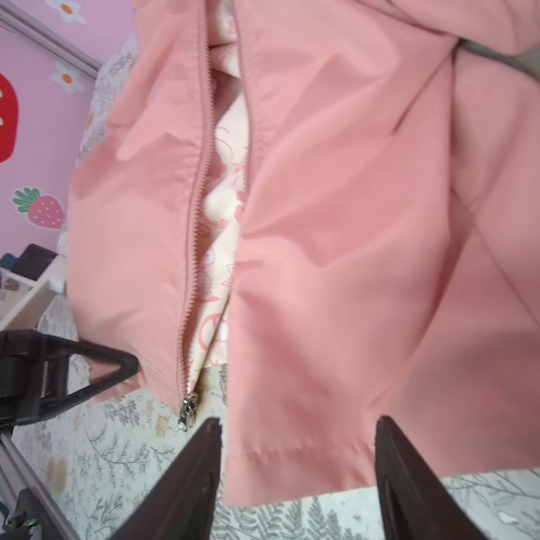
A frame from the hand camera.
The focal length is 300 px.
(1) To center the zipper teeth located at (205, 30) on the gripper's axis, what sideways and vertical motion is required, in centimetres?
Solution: Adjust 8.2 cm left and 14.2 cm up.
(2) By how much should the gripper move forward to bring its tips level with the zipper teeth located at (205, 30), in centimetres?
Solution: The zipper teeth located at (205, 30) is 28.3 cm ahead.
